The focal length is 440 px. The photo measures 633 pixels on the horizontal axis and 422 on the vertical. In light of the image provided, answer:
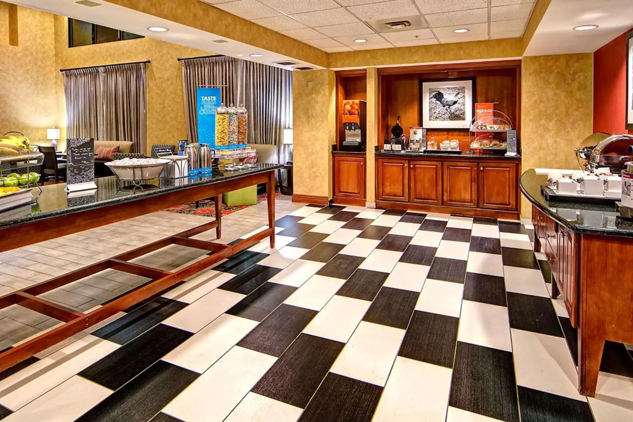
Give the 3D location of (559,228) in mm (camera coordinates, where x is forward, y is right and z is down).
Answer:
(2689, 1439, 105)

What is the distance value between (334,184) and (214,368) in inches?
216

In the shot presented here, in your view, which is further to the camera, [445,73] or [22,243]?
[445,73]

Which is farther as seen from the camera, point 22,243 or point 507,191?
point 507,191

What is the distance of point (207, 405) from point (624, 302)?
2026 mm

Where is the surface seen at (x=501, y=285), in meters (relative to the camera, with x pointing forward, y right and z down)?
(3.84, 1.58, 0.64)

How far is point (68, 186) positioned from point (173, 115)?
7.65m

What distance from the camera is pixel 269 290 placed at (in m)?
3.68

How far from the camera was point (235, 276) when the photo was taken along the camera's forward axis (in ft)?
13.1

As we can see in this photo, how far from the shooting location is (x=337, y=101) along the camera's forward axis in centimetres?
760

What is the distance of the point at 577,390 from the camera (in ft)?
7.50

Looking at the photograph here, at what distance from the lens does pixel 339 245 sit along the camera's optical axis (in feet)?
16.7

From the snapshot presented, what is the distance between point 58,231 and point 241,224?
12.5 ft

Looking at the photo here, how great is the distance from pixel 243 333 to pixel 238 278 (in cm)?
109

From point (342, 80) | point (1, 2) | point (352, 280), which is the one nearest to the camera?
point (352, 280)

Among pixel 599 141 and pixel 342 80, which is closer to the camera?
pixel 599 141

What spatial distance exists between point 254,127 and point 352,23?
445 cm

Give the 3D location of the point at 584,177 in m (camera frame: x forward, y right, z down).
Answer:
(2.88, 1.69, -0.21)

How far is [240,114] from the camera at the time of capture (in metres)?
4.76

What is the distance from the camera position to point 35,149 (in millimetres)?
3102

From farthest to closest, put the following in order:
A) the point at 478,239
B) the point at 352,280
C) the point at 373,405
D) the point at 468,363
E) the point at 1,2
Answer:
1. the point at 1,2
2. the point at 478,239
3. the point at 352,280
4. the point at 468,363
5. the point at 373,405

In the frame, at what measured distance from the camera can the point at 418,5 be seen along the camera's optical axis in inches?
176

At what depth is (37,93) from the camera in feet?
37.5
